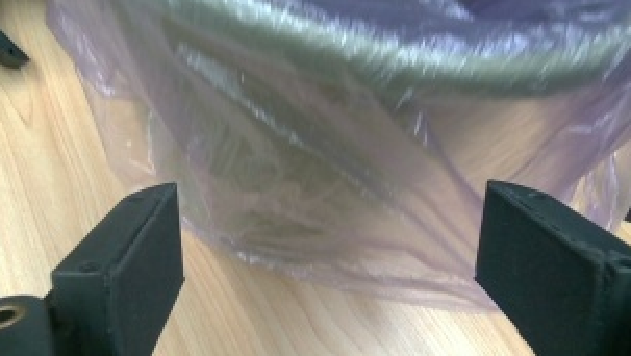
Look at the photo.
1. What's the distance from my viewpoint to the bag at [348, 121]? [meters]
~0.110 m.
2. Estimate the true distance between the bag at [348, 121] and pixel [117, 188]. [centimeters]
~21.3 cm.
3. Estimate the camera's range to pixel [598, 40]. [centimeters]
~11.9 cm.
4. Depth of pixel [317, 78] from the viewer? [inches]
~4.0 in.
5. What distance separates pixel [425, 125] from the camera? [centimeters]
~11.3 cm.
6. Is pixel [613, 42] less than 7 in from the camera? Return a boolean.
True
